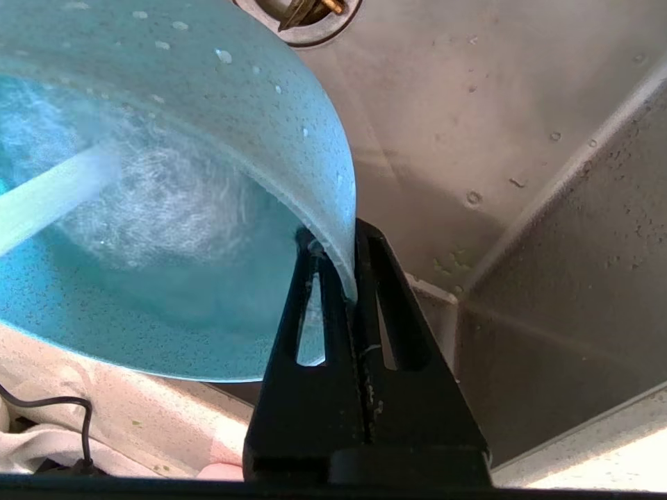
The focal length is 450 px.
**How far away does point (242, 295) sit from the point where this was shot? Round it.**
Around 18 centimeters.

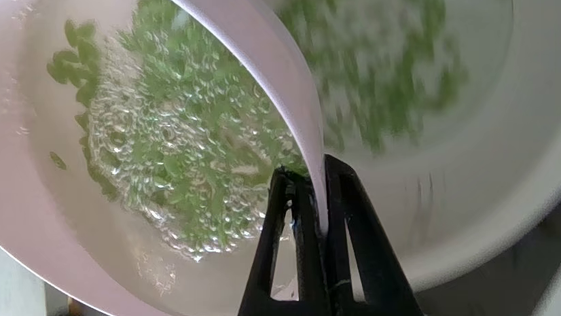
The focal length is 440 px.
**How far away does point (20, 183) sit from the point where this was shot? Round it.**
Around 15 centimeters.

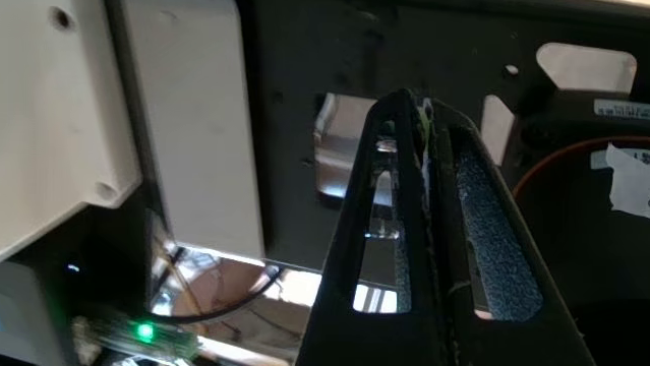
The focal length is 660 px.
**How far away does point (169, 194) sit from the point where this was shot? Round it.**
Around 34 centimeters.

